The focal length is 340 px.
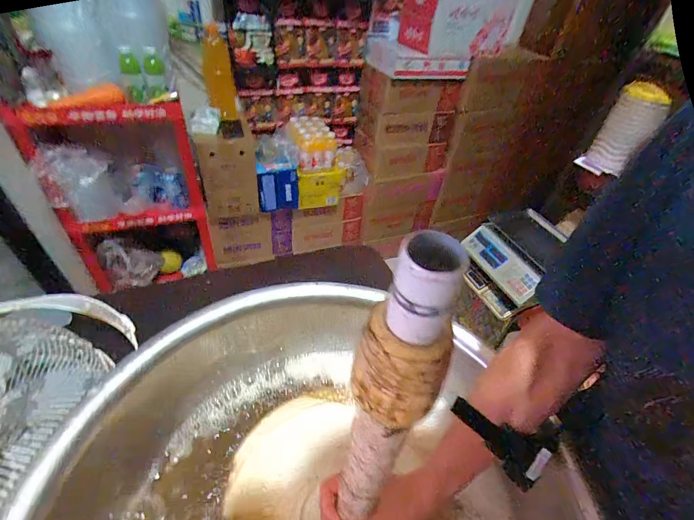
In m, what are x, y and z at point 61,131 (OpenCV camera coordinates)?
(-0.850, -0.382, 1.008)

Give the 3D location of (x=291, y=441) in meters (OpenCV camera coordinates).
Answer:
(-0.088, 0.286, 0.534)

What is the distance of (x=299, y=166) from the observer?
1.35 meters

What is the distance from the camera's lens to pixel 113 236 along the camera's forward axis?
124.3 centimetres

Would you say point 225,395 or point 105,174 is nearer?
point 225,395

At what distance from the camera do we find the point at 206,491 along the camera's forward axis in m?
0.47

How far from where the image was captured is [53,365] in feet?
1.59

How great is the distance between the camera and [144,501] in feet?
1.49

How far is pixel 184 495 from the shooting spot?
467 millimetres

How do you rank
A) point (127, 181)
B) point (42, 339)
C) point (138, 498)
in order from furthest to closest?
point (127, 181) > point (42, 339) > point (138, 498)

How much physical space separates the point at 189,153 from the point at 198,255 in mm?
458

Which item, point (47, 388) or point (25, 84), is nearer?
point (47, 388)

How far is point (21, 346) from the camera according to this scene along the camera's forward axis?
494 mm

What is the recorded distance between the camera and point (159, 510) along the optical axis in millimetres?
449

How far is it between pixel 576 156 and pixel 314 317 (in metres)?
1.03

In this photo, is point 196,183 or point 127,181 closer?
point 127,181

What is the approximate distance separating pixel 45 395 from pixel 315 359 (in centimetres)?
38.2

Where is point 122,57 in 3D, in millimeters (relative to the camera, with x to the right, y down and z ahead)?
(-636, -573, 958)

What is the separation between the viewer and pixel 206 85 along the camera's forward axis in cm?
139.4

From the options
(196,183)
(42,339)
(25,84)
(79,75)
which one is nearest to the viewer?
(42,339)

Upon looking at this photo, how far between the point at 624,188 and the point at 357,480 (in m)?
1.19

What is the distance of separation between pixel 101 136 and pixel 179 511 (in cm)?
110.3

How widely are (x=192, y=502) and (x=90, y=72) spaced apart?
118.9cm
